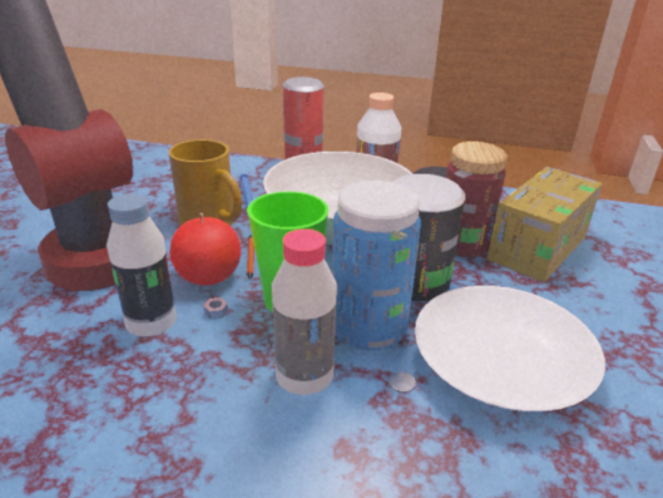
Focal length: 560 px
The nut at column 216, row 307 or the coin at column 401, row 381, which one's closer?
the coin
The bottle at column 303, row 315 or the bowl at column 509, row 348, which one's closer?
the bottle
The surface at column 550, row 252 or the surface at column 349, row 294, which one's closer?
the surface at column 349, row 294
The surface at column 310, row 157 or the surface at column 117, row 139, which one's closer?
the surface at column 117, row 139
The surface at column 43, row 144 or the surface at column 286, row 113, which one's closer?
the surface at column 43, row 144
Camera-to-surface at column 248, row 292 range?
roughly 56.4 centimetres
how far away is the coin at column 401, row 381 from the bowl at column 509, row 348
roughly 11.0 centimetres
What's the as-the-crow-flies distance from the bottle at column 303, row 315 to the nut at column 216, row 307?
roughly 16.3 centimetres
